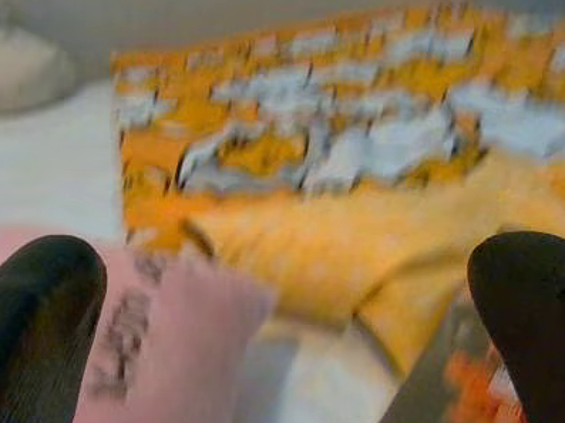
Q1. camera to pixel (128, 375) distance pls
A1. 7.5 inches.

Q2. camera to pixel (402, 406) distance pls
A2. 11.4 inches.

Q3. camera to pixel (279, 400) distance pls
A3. 12.4 inches.

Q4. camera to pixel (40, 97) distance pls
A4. 39.0 inches.

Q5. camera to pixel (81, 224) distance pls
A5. 22.6 inches.

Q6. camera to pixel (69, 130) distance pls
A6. 34.1 inches.

